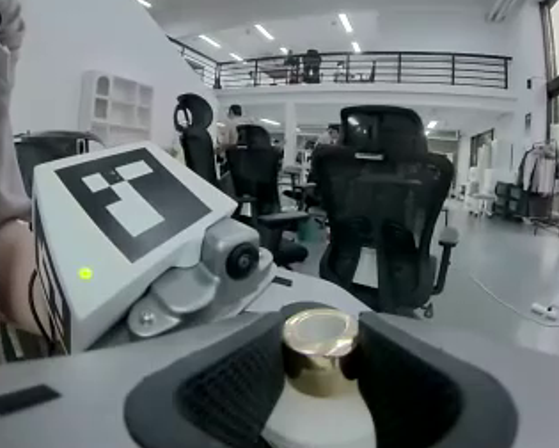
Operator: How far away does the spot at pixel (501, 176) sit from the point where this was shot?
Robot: 4.17 metres
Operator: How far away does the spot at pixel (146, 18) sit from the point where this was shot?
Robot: 3.10 metres
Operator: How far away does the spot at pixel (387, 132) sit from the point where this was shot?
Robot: 0.75 metres
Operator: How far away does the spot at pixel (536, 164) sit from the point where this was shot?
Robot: 2.94 metres
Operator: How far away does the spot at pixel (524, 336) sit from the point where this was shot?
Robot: 1.15 metres
